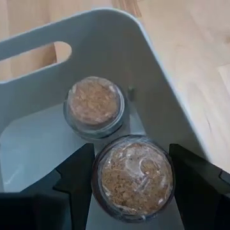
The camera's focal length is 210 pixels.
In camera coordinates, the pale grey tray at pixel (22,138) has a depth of 18.0 cm.
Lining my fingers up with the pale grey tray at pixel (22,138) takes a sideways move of 8.9 cm to the left.
